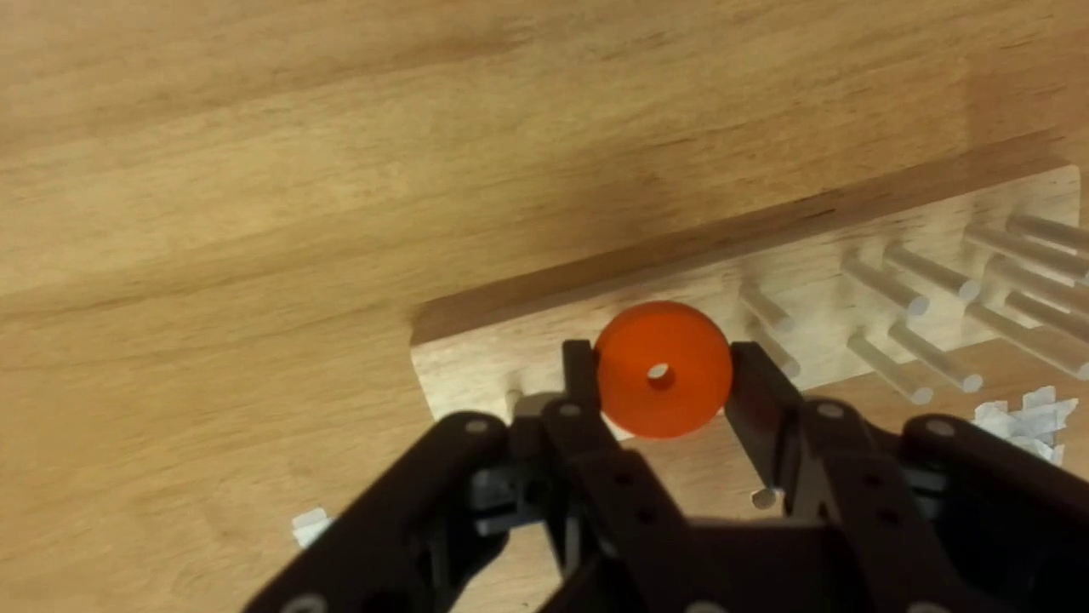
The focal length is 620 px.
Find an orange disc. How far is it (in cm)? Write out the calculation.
Pixel: (664, 347)
Endpoints: (660, 301), (668, 437)
Size in the image = √((668 - 660)² + (437 - 301)²) = 136 px
True size ≈ 3.5 cm
Depth = focal length × true size / size in the image = 620 × 3.5 / 136 = 16.0 cm
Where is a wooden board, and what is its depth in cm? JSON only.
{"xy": [493, 358], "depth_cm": 19.9}
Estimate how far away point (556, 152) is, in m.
0.186
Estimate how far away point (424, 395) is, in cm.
20.1
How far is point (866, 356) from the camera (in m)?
0.198
